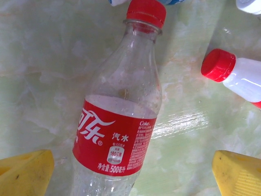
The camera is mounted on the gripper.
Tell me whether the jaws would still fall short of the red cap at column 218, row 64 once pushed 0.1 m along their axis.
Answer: no
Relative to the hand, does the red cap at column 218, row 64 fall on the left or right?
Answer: right
